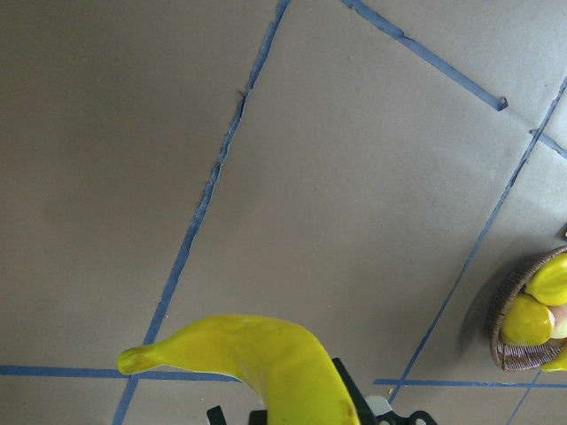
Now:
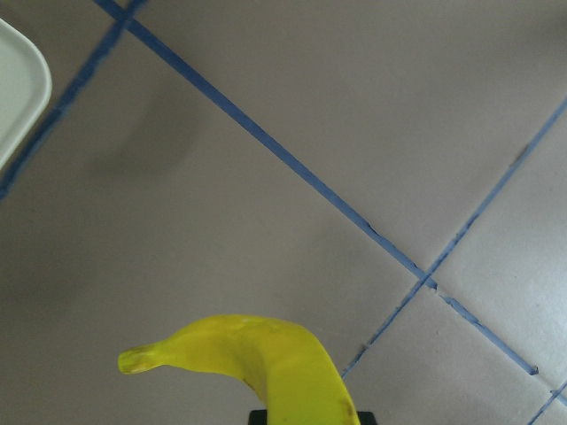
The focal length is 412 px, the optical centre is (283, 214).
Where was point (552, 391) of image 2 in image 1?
[532, 131]
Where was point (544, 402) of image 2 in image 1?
[525, 147]
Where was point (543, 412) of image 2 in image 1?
[526, 160]
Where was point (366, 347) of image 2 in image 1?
[248, 93]
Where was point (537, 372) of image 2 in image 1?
[506, 105]
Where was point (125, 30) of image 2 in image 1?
out of view
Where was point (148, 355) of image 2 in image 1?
moved
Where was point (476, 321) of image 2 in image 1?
[402, 34]
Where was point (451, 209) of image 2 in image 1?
out of view
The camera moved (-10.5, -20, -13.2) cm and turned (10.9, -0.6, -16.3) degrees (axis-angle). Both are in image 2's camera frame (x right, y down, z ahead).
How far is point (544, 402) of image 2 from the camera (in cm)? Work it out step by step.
Same point in image 1: (525, 147)
Lens distortion: small
With the camera's turn undone = (525, 147) rotated by (-10.9, 0.6, 16.3) degrees = (530, 296)
Shift in y = 296 - 402 = -106 px
Pixels from centre = 296 - 214 = 82 px
Depth = (focal length * move down - pixels from centre * move ahead) / shift = (412 * (-20) - 82 * (-13.2)) / (-106) = (-8240 - (-1082.4)) / (-106) = -7157.6 / (-106) = 67.5 cm
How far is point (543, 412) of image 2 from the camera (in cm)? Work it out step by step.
Same point in image 1: (526, 160)
Lens distortion: small
With the camera's turn undone = (526, 160) rotated by (-10.9, 0.6, 16.3) degrees = (528, 310)
Shift in y = 310 - 412 = -102 px
Pixels from centre = 310 - 214 = 96 px
Depth = (focal length * move down - pixels from centre * move ahead) / shift = (412 * (-20) - 96 * (-13.2)) / (-102) = (-8240 - (-1267.2)) / (-102) = -6972.8 / (-102) = 68.4 cm
